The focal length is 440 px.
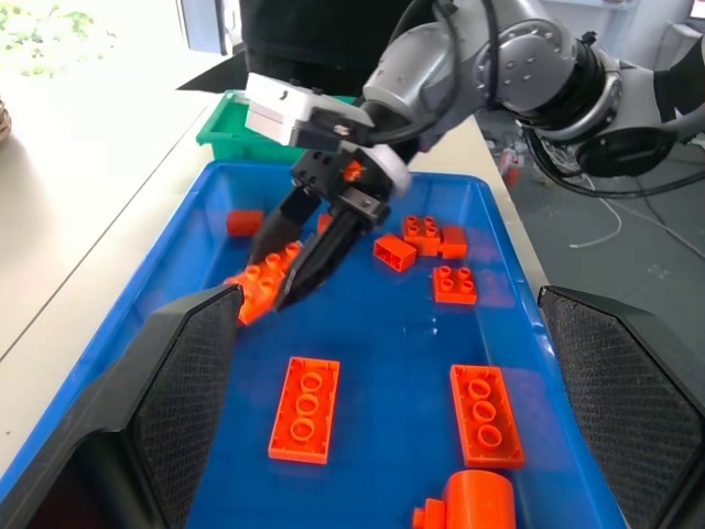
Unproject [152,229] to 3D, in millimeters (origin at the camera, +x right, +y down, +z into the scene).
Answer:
(-173, -33, 376)

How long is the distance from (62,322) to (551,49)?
35.9cm

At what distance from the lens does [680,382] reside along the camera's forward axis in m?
0.06

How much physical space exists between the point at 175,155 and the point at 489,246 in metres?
0.37

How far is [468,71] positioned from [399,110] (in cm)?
4.5

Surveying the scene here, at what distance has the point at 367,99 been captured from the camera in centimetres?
26.5

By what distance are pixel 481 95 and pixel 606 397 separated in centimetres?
22.4

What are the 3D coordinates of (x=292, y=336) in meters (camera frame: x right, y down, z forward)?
(-0.037, 0.044, 0.279)

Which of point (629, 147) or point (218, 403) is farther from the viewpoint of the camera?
point (629, 147)

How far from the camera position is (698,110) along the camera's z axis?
10.89 inches

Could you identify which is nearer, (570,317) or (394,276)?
(570,317)

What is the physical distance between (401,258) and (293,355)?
11.5 centimetres

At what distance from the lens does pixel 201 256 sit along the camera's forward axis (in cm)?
31.5

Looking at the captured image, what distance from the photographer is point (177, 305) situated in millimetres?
80

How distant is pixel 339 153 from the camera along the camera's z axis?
25.0 centimetres

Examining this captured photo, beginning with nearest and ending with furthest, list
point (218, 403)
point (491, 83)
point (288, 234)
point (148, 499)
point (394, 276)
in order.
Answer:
1. point (148, 499)
2. point (218, 403)
3. point (491, 83)
4. point (288, 234)
5. point (394, 276)

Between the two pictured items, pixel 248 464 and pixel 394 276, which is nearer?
pixel 248 464

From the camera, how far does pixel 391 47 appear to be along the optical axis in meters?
0.26

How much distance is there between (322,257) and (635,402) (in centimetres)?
19.5

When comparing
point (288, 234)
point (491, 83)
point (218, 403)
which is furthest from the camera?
point (288, 234)

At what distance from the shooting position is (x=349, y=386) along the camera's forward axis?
256mm

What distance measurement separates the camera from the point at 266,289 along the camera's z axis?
263 mm

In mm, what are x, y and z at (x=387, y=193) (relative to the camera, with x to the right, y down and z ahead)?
(22, -45, 259)
